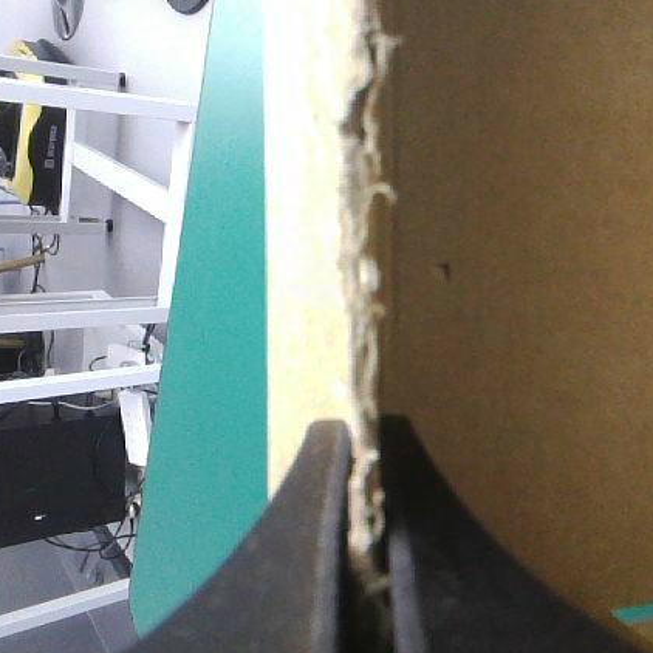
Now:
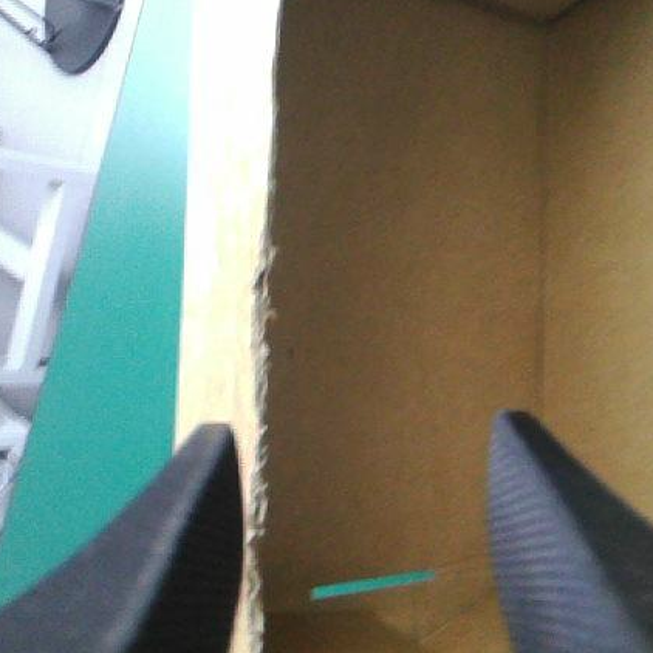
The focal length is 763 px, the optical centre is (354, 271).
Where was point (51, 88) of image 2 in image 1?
[171, 30]
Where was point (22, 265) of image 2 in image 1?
[162, 207]
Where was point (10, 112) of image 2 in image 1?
[135, 59]
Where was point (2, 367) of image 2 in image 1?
[154, 306]
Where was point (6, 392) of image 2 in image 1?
[160, 330]
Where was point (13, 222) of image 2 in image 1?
[149, 166]
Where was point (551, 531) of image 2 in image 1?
on the gripper
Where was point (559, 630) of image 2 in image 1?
on the gripper
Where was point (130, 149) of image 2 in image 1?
[221, 40]
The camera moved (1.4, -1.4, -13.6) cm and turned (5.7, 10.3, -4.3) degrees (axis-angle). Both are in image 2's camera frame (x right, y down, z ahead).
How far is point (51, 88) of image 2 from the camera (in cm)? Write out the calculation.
Match in image 1: (171, 30)
Lens distortion: small
With the camera's turn undone = (171, 30) rotated by (-5.7, -10.3, 4.3) degrees = (42, 81)
Shift in x = 42 − 51 = -9 px, too small to triangulate
Depth by eye ≈ 287.5 cm
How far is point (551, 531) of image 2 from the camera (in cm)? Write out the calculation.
Match in image 1: it moves with the camera, so can't triangulate
Depth by eye ≈ 8.7 cm
